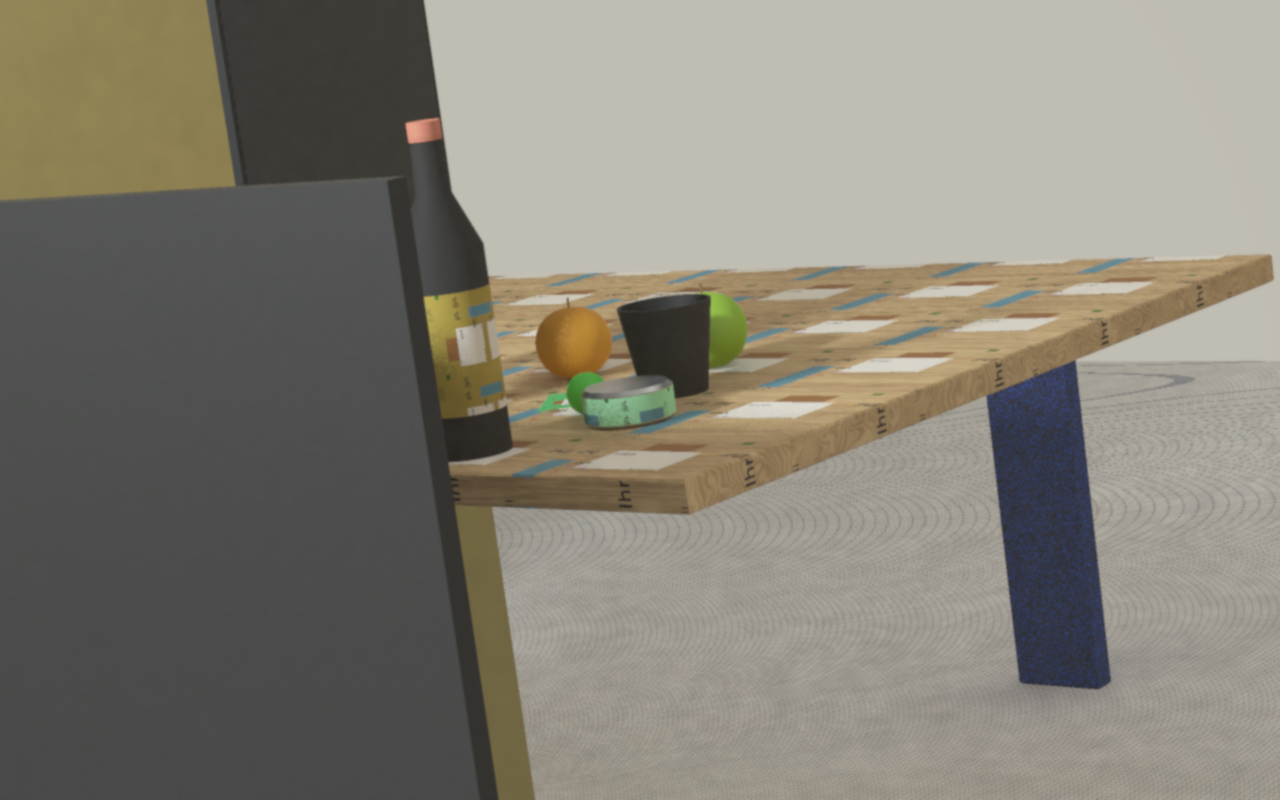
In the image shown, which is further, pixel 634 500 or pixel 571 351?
pixel 571 351

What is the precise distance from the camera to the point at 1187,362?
7.47m

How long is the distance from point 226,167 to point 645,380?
111.0cm

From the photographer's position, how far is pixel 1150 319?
9.655ft

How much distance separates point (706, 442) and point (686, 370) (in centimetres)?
23.9

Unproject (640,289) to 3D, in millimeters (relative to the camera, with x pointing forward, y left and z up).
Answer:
(3543, -1, 135)

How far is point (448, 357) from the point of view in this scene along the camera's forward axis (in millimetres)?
2564

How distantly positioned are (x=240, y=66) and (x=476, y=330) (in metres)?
0.34

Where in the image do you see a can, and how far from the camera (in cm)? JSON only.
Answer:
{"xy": [628, 403], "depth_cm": 261.8}

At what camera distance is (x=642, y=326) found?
273.3 centimetres

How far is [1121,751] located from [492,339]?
2.09 metres

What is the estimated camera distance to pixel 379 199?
2098mm

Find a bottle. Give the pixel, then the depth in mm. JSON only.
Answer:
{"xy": [457, 307], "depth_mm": 2558}

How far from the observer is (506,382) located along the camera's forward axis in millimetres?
2981

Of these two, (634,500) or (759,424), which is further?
(759,424)

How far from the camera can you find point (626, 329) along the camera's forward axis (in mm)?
2752

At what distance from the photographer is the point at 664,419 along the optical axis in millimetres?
2636

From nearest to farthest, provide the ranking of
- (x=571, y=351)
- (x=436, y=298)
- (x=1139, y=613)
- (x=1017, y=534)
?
(x=436, y=298)
(x=571, y=351)
(x=1017, y=534)
(x=1139, y=613)

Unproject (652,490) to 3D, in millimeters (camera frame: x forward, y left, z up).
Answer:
(2393, -10, -75)
